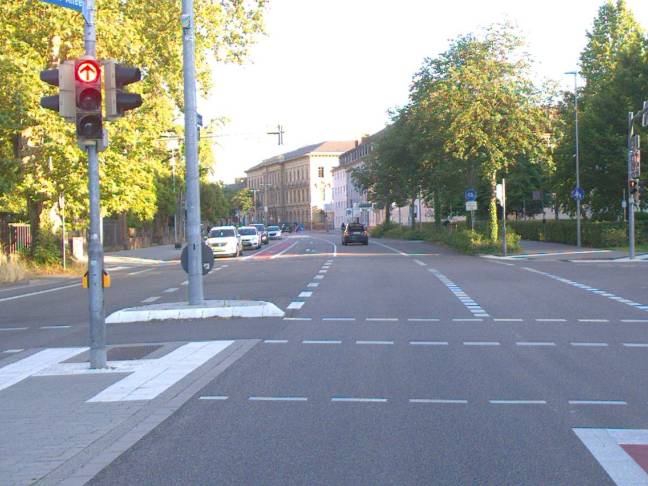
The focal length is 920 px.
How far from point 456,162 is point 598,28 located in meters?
12.8

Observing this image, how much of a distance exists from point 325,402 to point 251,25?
34774 mm

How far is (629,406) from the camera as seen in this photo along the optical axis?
25.2 ft

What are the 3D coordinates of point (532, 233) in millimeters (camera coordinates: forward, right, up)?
(59705, 13698, 586)

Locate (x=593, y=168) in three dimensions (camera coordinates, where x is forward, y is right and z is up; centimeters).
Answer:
(4707, 1406, 370)

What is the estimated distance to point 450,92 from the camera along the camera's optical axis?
4219 centimetres

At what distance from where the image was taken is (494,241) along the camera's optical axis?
43.4 m

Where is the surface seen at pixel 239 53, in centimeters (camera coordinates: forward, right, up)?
(4273, -389, 832)

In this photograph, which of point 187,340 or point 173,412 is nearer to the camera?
point 173,412

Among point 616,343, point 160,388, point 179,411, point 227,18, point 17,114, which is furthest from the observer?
point 227,18

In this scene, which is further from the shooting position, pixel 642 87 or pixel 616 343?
pixel 642 87

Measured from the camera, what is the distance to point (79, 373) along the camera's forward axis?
9.90m

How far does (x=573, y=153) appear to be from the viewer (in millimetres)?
51709

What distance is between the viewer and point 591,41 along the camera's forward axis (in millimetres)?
53658

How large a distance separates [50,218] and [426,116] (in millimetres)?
16985

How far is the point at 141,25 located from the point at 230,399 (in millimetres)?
32491

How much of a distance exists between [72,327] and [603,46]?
4466 cm

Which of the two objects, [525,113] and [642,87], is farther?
[642,87]

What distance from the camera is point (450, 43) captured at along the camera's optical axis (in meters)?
49.1

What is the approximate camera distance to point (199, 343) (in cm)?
1216

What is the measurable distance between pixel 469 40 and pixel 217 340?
41.7 metres

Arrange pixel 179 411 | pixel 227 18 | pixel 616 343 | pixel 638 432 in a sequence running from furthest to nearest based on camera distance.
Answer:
pixel 227 18 > pixel 616 343 > pixel 179 411 > pixel 638 432

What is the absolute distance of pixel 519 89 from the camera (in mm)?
41717
